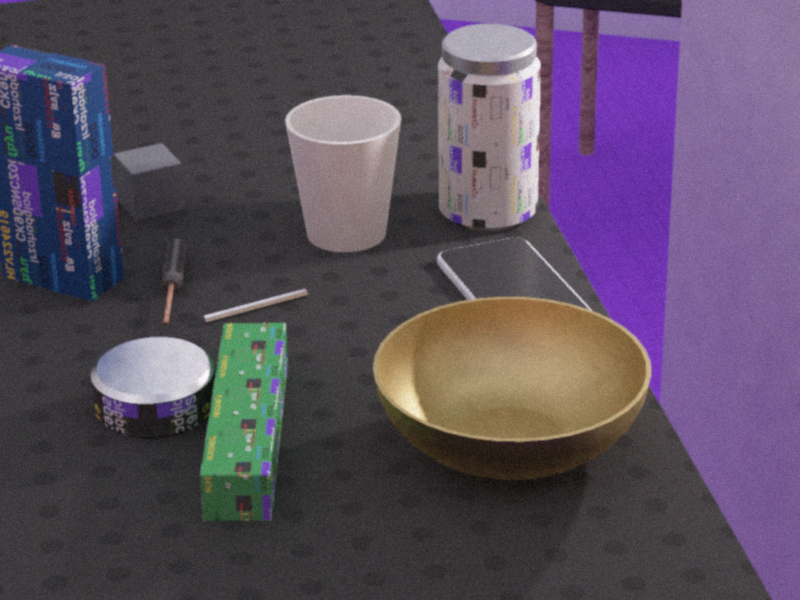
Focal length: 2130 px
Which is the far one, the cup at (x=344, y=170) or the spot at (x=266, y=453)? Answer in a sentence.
The cup at (x=344, y=170) is further away.

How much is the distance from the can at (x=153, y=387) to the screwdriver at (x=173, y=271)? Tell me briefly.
Around 0.20 metres.

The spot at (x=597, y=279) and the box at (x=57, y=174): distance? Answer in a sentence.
I'd say 1.90 metres.

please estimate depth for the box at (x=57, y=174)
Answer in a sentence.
I'd say 1.58 metres.

